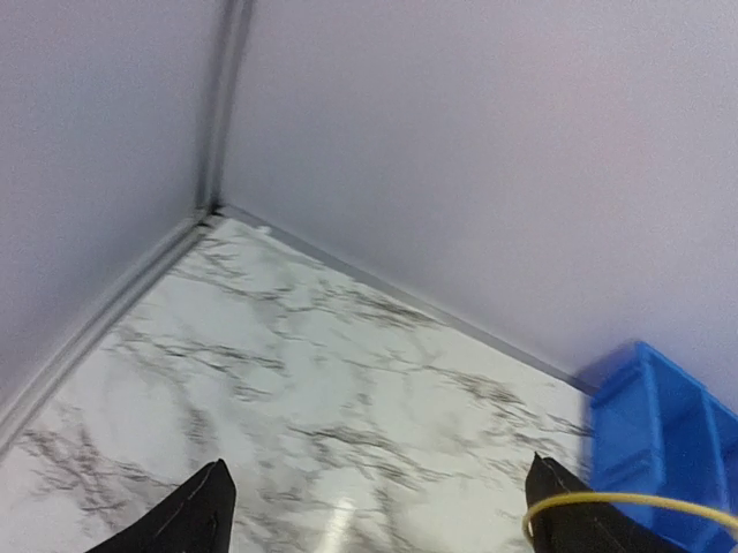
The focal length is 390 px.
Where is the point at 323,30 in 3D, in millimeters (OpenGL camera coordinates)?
(-54, 258, -336)

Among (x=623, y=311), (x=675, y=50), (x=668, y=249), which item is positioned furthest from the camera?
(x=623, y=311)

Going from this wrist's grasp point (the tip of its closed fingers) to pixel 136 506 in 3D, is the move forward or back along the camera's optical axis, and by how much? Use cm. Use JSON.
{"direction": "forward", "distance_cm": 13.6}

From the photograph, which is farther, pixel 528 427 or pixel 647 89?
pixel 528 427

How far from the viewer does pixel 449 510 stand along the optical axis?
0.319m

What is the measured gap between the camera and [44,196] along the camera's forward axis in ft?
0.805

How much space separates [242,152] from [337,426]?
343 mm

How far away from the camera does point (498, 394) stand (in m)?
0.440

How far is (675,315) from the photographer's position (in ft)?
1.322

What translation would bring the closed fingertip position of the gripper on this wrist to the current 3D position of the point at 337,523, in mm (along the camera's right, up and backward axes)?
(-33, -146, -188)

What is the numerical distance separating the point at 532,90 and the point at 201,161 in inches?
16.06

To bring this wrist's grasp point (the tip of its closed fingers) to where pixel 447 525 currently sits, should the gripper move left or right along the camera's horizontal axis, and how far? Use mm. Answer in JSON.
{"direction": "right", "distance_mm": 65}

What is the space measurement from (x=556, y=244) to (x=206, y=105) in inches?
17.45

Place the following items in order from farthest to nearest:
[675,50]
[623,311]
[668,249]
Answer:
[623,311] → [668,249] → [675,50]

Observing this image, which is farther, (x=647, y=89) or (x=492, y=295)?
(x=492, y=295)

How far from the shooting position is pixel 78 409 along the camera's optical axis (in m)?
0.257

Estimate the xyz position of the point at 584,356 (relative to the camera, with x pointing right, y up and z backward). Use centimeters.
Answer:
(29.1, -10.1, -48.6)

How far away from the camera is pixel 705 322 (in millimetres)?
392

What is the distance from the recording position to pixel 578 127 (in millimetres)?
324

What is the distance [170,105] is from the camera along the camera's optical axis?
36.1 cm

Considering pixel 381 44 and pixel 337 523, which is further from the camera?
pixel 381 44

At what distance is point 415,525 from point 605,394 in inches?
11.57

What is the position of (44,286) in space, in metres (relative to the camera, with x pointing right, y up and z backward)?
(-0.324, -0.002, -0.284)

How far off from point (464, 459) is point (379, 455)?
9.2 cm

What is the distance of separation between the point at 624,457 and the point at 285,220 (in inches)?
19.48

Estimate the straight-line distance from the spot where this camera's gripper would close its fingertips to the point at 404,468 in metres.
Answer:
0.273

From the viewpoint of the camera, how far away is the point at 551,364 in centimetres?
50.7
